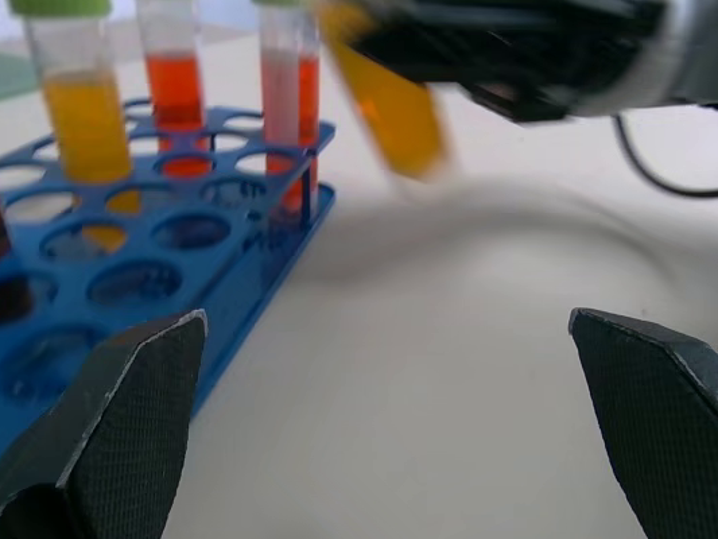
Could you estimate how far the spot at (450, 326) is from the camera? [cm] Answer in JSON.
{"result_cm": 22.4}
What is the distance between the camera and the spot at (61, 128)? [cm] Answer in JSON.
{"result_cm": 20.9}
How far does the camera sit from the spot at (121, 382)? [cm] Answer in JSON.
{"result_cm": 6.6}
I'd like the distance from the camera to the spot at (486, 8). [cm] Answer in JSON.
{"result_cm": 15.7}
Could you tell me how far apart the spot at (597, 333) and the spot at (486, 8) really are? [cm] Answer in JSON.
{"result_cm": 10.8}
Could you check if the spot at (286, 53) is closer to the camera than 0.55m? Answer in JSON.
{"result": true}
